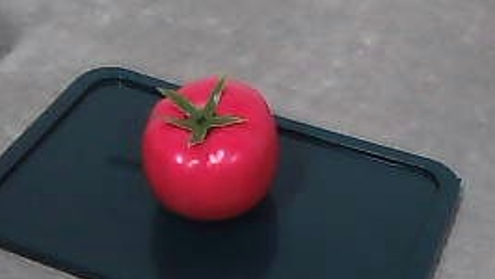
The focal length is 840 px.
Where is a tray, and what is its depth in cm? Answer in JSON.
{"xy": [354, 237], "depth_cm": 49.0}
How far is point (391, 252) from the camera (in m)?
0.483
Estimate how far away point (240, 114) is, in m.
0.466
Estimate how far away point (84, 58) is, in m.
0.605
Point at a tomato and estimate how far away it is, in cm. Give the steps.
Location: (209, 147)
Endpoints: (211, 77), (211, 220)
Size in the image = 220 - 77 = 143 px
Real size ~ 8.4 cm
Distance from the camera = focal length * real size / size in the image = 840 * 8.4 / 143 = 49.3 cm
